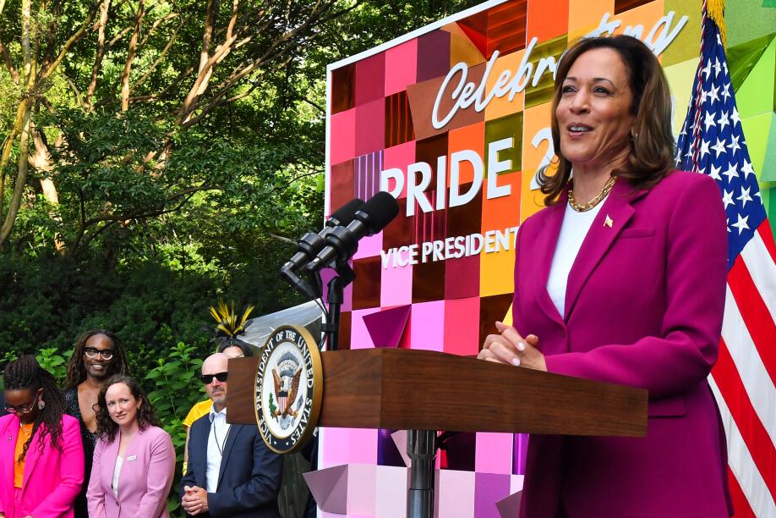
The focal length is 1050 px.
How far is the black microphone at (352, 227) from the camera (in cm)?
218.2
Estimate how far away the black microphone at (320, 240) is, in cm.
217.6
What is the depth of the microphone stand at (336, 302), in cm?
233.0
